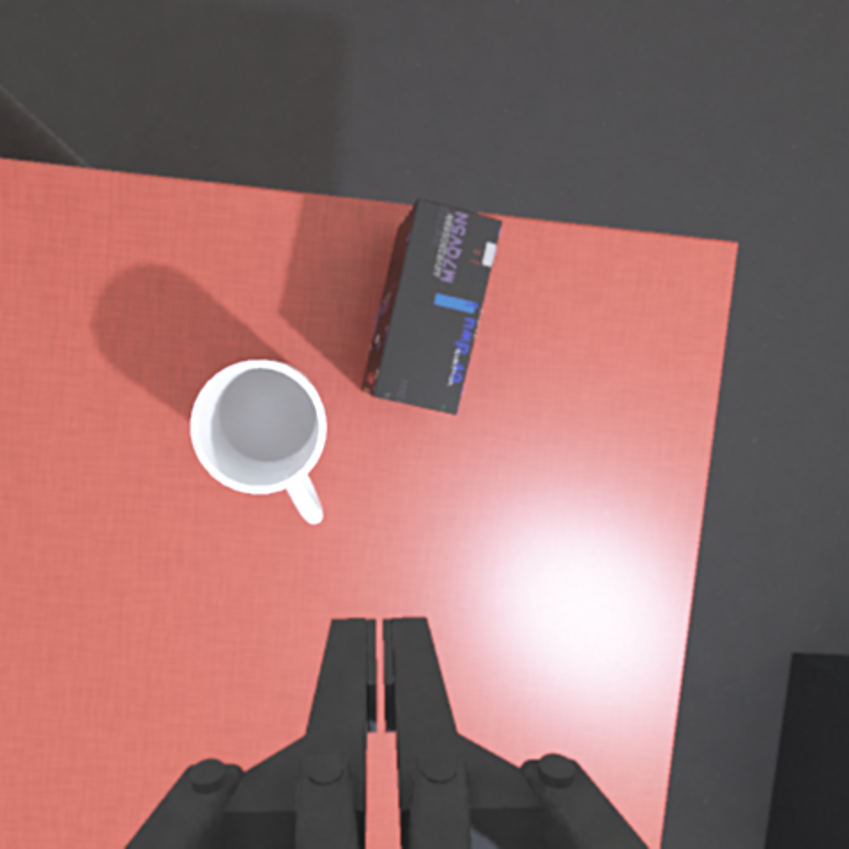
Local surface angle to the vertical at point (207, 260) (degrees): 90°
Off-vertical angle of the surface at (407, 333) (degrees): 90°
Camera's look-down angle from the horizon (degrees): 79°
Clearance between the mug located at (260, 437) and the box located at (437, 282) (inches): 1.2 in
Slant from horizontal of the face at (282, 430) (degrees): 0°
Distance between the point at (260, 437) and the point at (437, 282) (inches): 6.9 in
